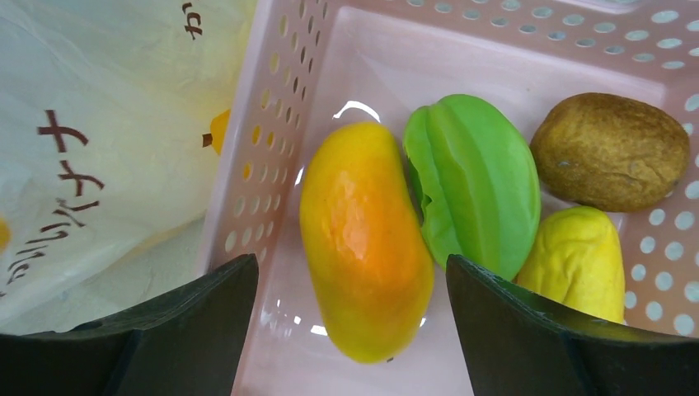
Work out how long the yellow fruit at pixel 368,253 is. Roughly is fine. 4 in
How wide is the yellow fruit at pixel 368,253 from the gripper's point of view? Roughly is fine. 2 in
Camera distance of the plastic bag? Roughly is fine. 4 in
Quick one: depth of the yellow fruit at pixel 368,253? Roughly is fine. 6 in
